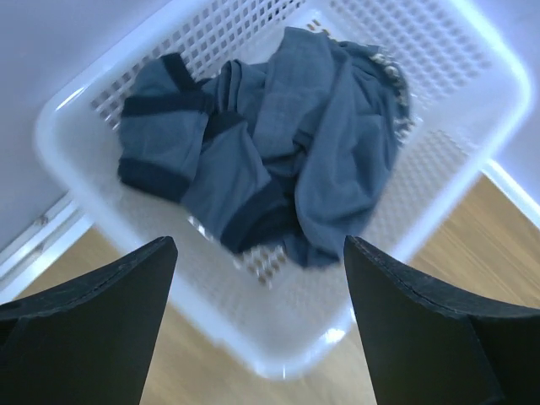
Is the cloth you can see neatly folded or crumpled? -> Crumpled
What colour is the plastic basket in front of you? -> The plastic basket is white.
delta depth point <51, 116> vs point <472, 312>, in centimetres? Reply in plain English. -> Point <51, 116> is farther by 16.2cm.
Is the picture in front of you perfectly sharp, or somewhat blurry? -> Somewhat blurry
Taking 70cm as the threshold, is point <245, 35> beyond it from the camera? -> No.
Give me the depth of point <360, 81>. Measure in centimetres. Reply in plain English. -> Close to 31.7cm.
